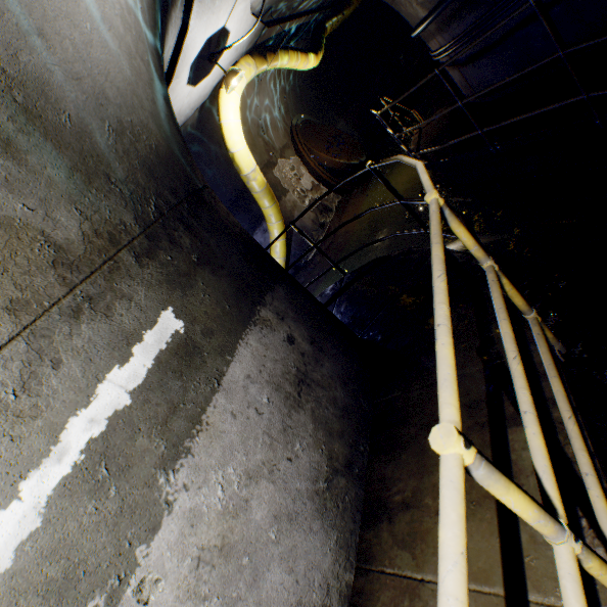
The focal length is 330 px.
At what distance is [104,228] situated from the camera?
177cm

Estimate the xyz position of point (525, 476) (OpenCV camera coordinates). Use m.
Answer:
(1.13, 0.89, 1.67)

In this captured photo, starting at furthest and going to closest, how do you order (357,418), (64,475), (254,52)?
1. (254,52)
2. (357,418)
3. (64,475)

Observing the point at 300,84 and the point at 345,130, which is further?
the point at 345,130

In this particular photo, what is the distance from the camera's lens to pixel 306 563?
183cm

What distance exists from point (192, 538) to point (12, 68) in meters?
2.29

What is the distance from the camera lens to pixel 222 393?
1939 millimetres

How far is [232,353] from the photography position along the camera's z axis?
2.11 metres

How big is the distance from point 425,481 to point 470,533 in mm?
384

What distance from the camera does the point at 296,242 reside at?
9.15 metres

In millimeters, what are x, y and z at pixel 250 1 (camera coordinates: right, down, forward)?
(-834, -4754, 5225)

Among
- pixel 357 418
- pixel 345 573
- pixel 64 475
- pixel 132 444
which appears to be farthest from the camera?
pixel 357 418

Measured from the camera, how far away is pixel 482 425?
2016 millimetres

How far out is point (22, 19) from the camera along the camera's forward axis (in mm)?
1488

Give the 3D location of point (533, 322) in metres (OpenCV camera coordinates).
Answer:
(1.32, 0.11, 1.90)

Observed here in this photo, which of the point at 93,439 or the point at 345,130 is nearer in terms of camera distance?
the point at 93,439

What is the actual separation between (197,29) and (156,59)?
222cm

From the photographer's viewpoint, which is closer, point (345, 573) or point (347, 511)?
point (345, 573)

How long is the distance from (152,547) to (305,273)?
7962 millimetres

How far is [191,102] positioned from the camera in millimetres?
5846

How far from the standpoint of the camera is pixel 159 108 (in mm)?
2439

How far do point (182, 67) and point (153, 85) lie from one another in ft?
9.30

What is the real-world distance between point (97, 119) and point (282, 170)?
8.33 meters
